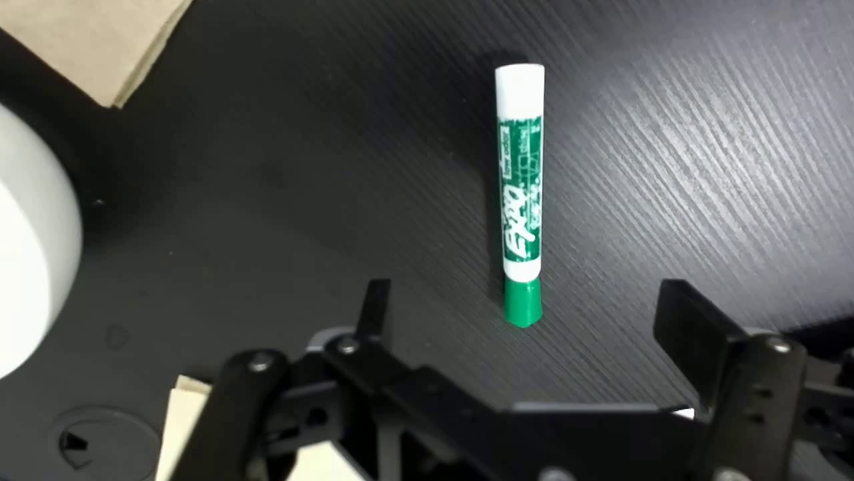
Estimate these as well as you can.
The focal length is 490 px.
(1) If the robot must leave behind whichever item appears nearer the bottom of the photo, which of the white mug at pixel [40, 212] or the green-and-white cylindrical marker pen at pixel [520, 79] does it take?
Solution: the green-and-white cylindrical marker pen
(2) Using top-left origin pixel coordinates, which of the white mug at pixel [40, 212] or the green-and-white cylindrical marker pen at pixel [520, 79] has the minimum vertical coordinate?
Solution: the green-and-white cylindrical marker pen
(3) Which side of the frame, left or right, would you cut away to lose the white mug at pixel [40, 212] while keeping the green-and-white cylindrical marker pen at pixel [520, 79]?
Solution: left
